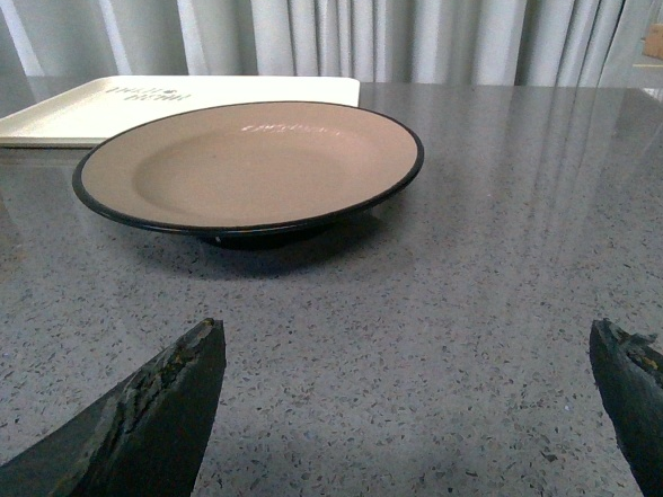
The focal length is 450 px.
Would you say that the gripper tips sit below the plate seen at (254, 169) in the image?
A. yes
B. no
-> A. yes
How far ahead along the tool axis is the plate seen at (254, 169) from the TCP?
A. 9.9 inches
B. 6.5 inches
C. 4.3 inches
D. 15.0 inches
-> A. 9.9 inches
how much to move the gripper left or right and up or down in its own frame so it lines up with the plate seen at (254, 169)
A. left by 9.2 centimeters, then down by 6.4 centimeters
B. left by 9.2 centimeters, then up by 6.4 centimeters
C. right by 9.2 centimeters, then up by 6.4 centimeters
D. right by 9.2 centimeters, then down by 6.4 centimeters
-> A. left by 9.2 centimeters, then down by 6.4 centimeters
